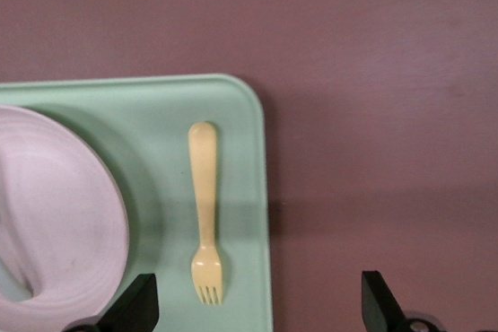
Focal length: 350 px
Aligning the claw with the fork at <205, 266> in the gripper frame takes 51 mm left and 47 mm down.
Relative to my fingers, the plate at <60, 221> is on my left.
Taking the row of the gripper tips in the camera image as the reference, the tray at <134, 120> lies above it.
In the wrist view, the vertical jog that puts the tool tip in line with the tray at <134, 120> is 71 mm up.
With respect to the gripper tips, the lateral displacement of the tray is 105 mm left.
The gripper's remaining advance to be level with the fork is 114 mm.
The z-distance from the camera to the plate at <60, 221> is 291 mm.
